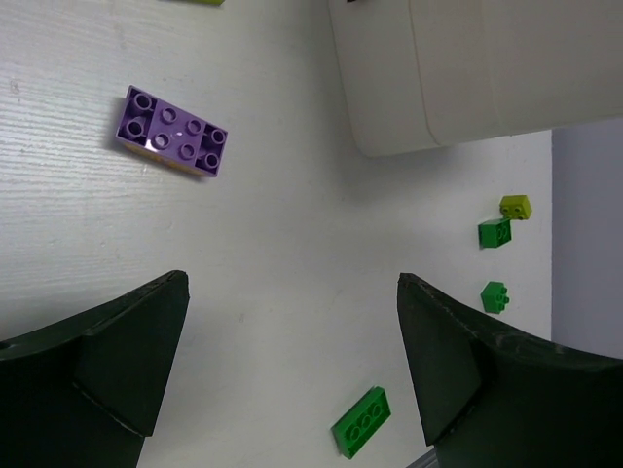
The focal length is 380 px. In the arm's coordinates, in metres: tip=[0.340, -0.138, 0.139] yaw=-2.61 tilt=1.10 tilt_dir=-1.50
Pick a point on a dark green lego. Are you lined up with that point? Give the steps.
Dark green lego: at (494, 296)
Where the gripper would land if it went straight down: (167, 268)
Gap right in the picture ≈ 0.432 m
Gap up in the picture ≈ -0.049 m
Picture right, in the arm's axes = (cos(yaw), sin(yaw)) = (cos(-2.61), sin(-2.61)) = (-0.862, -0.507)
Picture up, in the arm's axes = (-sin(yaw), cos(yaw)) = (0.507, -0.862)
Move = gap right × picture right + gap up × picture up = 0.432 × (-0.862, -0.507) + (-0.049) × (0.507, -0.862) = (-0.397, -0.177) m
New position = tip + move = (0.340, -0.138) + (-0.397, -0.177) = (-0.057, -0.315) m
Distance to move = √((-0.397)² + (-0.177)²) = 0.435 m
Lined up (within 0.02 m)? 0.435 ≥ 0.02, so no
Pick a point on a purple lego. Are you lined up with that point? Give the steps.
Purple lego: at (157, 131)
Where the gripper would land if it went straight down: (167, 268)
Gap right in the picture ≈ -0.016 m
Gap up in the picture ≈ 0.080 m
Picture right, in the arm's axes = (cos(yaw), sin(yaw)) = (cos(-2.61), sin(-2.61)) = (-0.862, -0.507)
Picture up, in the arm's axes = (-sin(yaw), cos(yaw)) = (0.507, -0.862)
Move = gap right × picture right + gap up × picture up = -0.016 × (-0.862, -0.507) + 0.080 × (0.507, -0.862) = (0.054, -0.061) m
New position = tip + move = (0.340, -0.138) + (0.054, -0.061) = (0.394, -0.199) m
Distance to move = √(0.054² + (-0.061)²) = 0.081 m
Lined up (within 0.02 m)? 0.081 ≥ 0.02, so no
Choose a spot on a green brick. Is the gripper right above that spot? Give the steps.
Green brick: at (364, 418)
Where the gripper would land if it went straight down: (167, 268)
Gap right in the picture ≈ 0.182 m
Gap up in the picture ≈ -0.143 m
Picture right, in the arm's axes = (cos(yaw), sin(yaw)) = (cos(-2.61), sin(-2.61)) = (-0.862, -0.507)
Picture up, in the arm's axes = (-sin(yaw), cos(yaw)) = (0.507, -0.862)
Move = gap right × picture right + gap up × picture up = 0.182 × (-0.862, -0.507) + (-0.143) × (0.507, -0.862) = (-0.229, 0.031) m
New position = tip + move = (0.340, -0.138) + (-0.229, 0.031) = (0.111, -0.107) m
Distance to move = √((-0.229)² + 0.031²) = 0.231 m
Lined up (within 0.02 m)? 0.231 ≥ 0.02, so no
